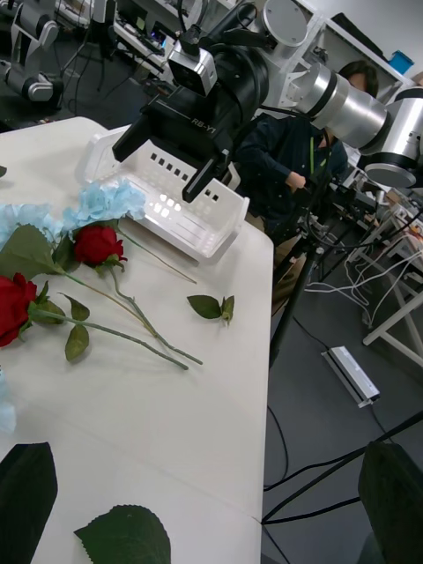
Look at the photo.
Comparing the spot at pixel (41, 407) with the spot at pixel (406, 509), the object at greater depth is the spot at pixel (41, 407).
The spot at pixel (211, 397) and the spot at pixel (55, 103) differ in depth, and the closer of them is the spot at pixel (211, 397).
The spot at pixel (96, 106) is at a depth of 116.5 inches.
